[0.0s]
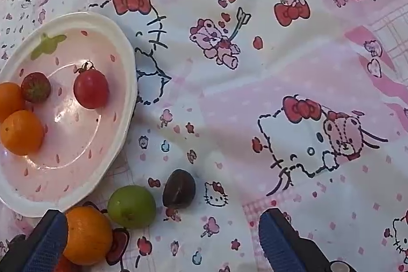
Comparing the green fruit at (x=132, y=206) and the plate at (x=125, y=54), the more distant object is the plate.
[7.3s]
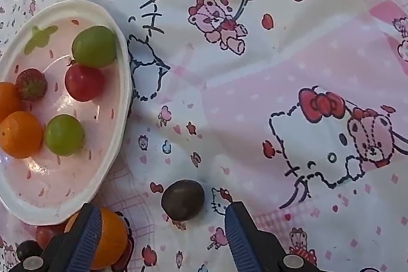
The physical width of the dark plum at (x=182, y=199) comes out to 2.6 cm.
